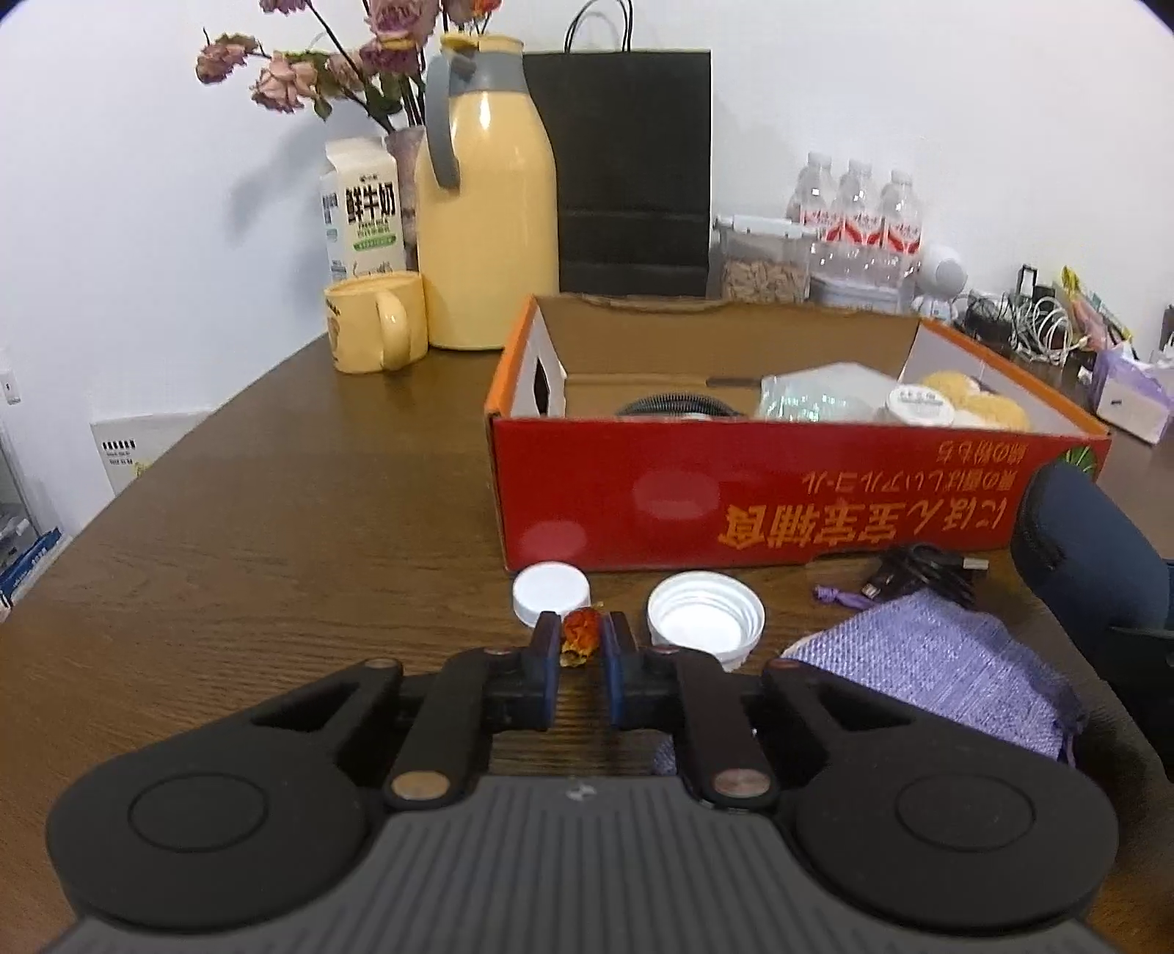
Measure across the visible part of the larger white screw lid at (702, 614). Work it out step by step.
Real span: about 4.2 cm
Endpoints: (649, 596), (761, 635)
Span in pixels = sqrt((761 - 649)^2 + (635 - 596)^2) = 119 px
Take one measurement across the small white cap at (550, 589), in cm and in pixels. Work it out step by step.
Real span: about 3.1 cm
Endpoints: (511, 603), (586, 578)
Span in pixels = sqrt((586 - 511)^2 + (603 - 578)^2) = 79 px
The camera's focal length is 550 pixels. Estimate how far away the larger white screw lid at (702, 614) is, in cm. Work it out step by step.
Distance from the camera = focal length * real span / span in pixels = 550 * 4.2 / 119 = 19.4 cm
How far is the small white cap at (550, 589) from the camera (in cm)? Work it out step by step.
Distance from the camera = focal length * real span / span in pixels = 550 * 3.1 / 79 = 21.6 cm
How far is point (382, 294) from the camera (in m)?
0.424
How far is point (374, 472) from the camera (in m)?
0.308
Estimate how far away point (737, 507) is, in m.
0.208
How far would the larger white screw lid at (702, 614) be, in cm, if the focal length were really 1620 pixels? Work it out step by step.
Distance from the camera = focal length * real span / span in pixels = 1620 * 4.2 / 119 = 57.2 cm
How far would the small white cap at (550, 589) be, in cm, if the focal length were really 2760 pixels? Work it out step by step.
Distance from the camera = focal length * real span / span in pixels = 2760 * 3.1 / 79 = 108.3 cm
